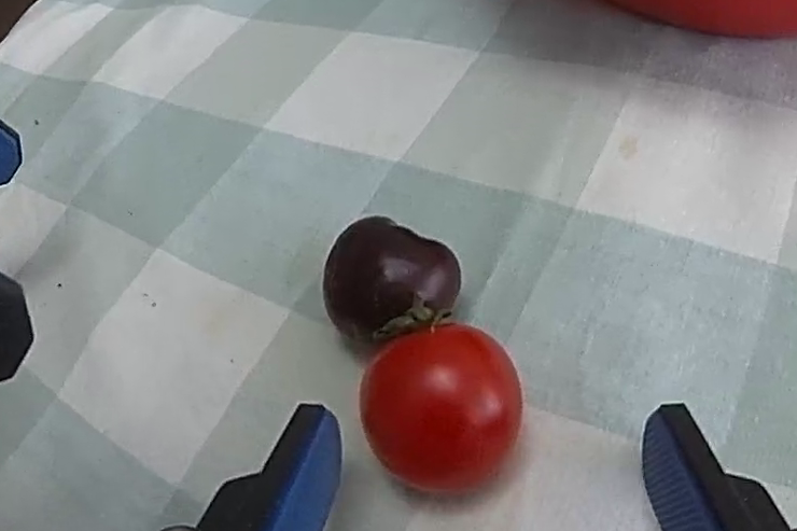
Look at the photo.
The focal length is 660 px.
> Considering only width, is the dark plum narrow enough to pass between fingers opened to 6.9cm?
Yes.
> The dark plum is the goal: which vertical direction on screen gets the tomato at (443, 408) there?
Up.
